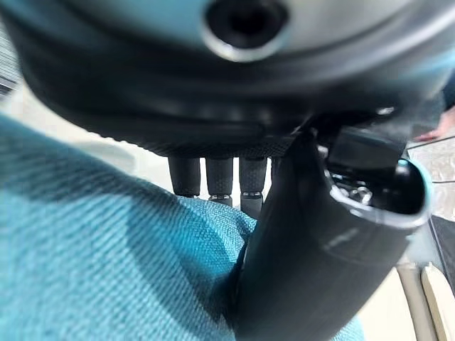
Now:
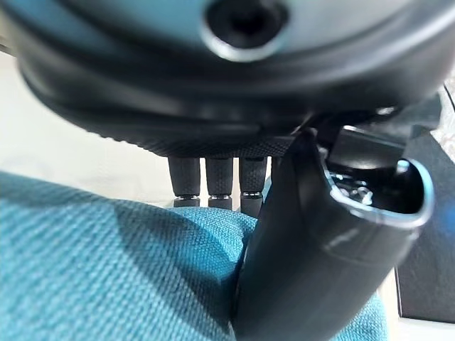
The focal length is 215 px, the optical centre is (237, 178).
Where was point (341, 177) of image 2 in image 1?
moved
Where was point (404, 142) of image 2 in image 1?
on the gripper
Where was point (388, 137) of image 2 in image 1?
moved
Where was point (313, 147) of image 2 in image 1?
on the gripper
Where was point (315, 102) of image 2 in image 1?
on the gripper
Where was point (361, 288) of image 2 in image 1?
on the gripper
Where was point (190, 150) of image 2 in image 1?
on the gripper
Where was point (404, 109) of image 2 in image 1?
on the gripper
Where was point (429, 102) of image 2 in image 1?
on the gripper
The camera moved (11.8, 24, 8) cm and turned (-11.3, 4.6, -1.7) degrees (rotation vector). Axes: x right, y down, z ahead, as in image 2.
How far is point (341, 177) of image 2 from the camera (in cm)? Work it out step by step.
In image 1: it moved, so can't triangulate
Depth: about 7.0 cm
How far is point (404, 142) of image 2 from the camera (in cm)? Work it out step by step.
In image 1: it moves with the camera, so can't triangulate
Depth: about 6.3 cm
